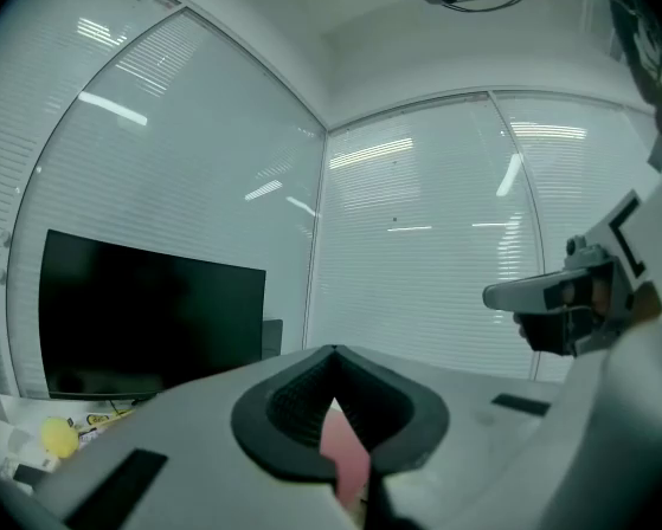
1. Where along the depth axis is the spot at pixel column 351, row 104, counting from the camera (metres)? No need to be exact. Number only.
1.14
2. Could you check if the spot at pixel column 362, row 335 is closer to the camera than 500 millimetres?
no
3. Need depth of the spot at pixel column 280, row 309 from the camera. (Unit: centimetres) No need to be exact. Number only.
87
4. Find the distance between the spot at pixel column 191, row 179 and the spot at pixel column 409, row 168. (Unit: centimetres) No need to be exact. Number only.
101
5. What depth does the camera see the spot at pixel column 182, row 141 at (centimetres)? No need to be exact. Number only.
45
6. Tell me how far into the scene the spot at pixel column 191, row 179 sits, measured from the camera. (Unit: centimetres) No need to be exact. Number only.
50
